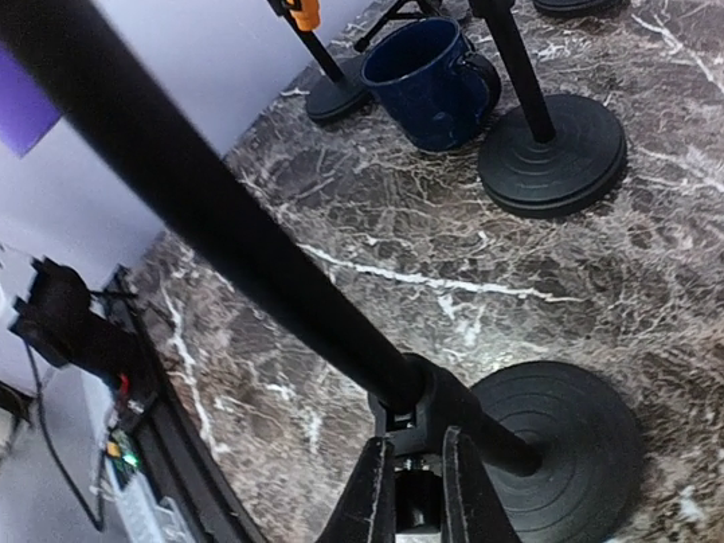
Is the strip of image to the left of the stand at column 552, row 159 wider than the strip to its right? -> Yes.
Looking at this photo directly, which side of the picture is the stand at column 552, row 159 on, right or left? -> Right.
